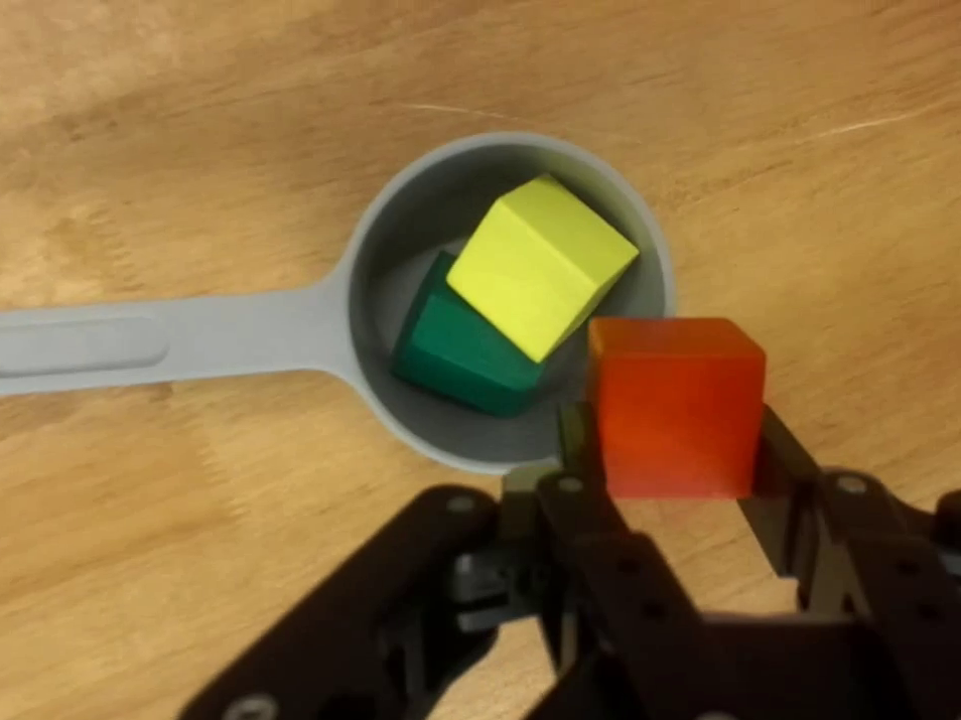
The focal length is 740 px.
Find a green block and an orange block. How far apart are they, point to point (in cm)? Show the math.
Green block: at (461, 346), depth ≈ 20.2 cm
Orange block: at (683, 423), depth ≈ 14.8 cm
Gap across the image ≈ 5.2 cm
Depth gap = 20.2 − 14.8 = 5.4 cm
Total distance = √(gap across the image² + depth gap²) = √(5.2² + 5.4²) = 7.5 cm
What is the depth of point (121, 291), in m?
0.219
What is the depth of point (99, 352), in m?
0.168
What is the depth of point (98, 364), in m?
0.169
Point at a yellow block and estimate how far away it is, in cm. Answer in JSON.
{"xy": [542, 266], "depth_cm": 18.6}
